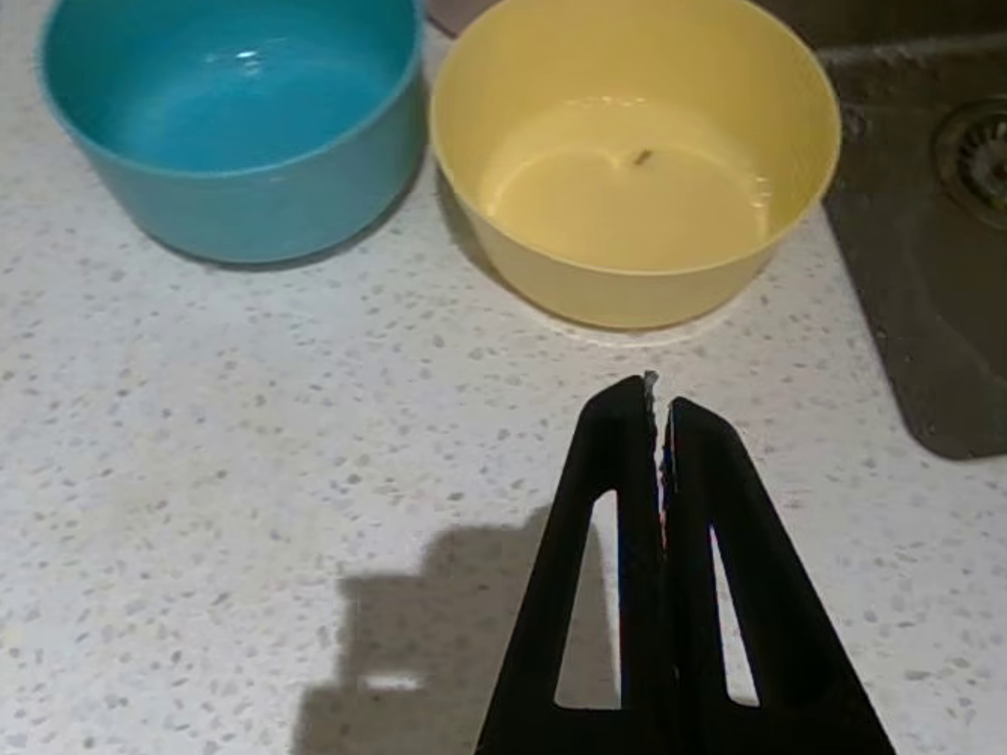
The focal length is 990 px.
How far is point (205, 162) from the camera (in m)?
0.331
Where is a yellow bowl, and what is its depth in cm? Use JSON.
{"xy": [635, 146], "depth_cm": 34.5}
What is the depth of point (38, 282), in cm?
32.1
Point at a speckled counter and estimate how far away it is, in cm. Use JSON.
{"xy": [189, 507], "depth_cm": 28.8}
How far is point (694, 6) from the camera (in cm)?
31.8
